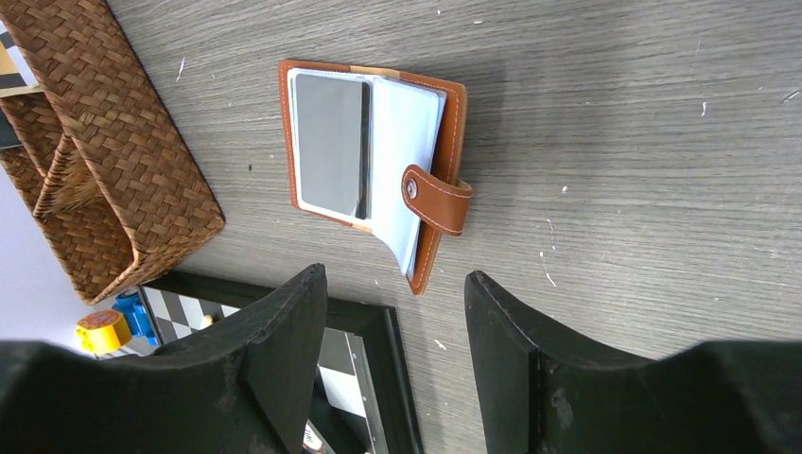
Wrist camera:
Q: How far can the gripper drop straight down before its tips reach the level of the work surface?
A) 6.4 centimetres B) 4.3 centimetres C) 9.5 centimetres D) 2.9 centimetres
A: C
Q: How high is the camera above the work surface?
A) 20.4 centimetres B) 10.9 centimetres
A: A
